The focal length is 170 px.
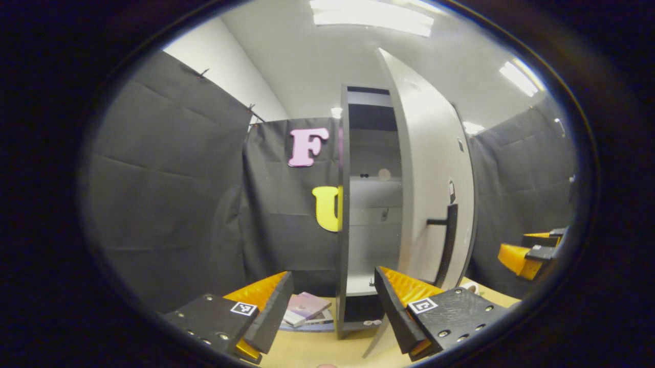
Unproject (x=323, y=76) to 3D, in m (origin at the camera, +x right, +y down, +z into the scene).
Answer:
(-0.056, -1.736, 1.812)

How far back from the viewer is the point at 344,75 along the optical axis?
5.795ft

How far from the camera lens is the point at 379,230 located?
0.62m

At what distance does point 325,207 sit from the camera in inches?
39.78

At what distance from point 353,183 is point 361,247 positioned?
29.9 cm

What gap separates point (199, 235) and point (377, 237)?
89.7cm

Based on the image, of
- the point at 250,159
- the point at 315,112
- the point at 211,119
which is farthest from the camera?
the point at 315,112

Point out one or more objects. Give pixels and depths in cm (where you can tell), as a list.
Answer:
- open cabinet (371,204): 63.9 cm
- cabinet door (434,169)

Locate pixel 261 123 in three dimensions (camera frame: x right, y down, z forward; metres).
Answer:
(-0.552, -0.592, 1.203)

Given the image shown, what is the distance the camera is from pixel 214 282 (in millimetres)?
616

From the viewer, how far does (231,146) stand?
0.97 m

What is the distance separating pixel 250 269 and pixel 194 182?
706 mm

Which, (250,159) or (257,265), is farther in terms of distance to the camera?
(250,159)

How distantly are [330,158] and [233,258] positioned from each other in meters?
1.01

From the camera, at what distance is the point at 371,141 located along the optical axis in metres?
0.69

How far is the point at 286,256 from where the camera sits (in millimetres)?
911

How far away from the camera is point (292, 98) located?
7.820ft
